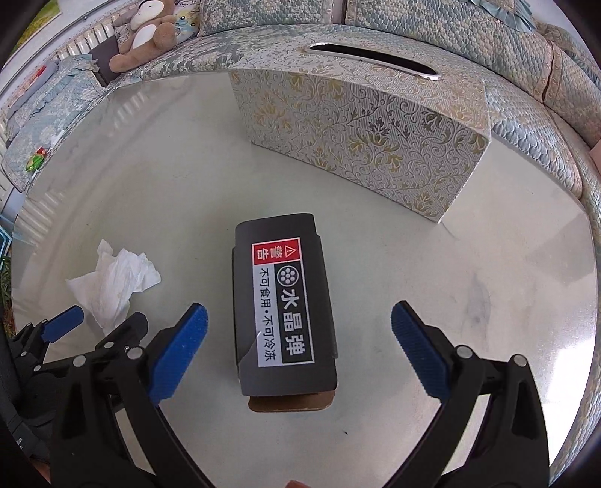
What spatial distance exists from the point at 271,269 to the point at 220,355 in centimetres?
6.9

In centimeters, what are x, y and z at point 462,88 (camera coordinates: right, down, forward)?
(11.0, -10.4, 10.2)

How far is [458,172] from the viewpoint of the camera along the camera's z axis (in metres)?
0.108

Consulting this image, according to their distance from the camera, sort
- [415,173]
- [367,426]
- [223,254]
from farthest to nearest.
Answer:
[223,254]
[415,173]
[367,426]

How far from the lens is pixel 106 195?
0.216 metres

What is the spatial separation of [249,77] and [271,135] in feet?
0.187

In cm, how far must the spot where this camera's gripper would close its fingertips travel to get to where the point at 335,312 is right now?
2.2

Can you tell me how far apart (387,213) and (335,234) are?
4.3 centimetres

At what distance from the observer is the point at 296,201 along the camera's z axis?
17.5 cm

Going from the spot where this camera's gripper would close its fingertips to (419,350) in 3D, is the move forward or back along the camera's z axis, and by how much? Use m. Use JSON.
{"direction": "back", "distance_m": 0.052}

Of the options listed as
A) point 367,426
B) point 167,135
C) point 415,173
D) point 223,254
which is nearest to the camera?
point 367,426

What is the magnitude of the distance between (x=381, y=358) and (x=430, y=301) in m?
0.049

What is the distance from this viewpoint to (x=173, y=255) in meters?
0.165

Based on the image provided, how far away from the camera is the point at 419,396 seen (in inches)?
4.11

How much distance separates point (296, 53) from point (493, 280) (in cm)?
23.1

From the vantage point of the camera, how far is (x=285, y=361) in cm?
10.1

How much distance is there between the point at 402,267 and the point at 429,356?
81mm

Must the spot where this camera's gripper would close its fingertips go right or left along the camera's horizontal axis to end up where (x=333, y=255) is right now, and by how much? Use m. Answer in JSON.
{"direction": "right", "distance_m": 0.021}

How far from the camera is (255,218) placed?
172mm

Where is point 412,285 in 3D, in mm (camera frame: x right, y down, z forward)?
(73, 29, 137)

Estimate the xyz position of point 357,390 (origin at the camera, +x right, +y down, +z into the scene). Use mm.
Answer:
(33, 88, 112)

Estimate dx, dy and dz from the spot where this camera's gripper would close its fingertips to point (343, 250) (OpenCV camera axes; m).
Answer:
(0.027, -0.030, 0.024)

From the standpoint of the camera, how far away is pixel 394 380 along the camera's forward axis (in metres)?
0.112

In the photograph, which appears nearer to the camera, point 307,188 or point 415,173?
point 415,173

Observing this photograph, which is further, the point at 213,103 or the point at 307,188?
the point at 213,103

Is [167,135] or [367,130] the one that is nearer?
[367,130]

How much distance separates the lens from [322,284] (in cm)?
11.7
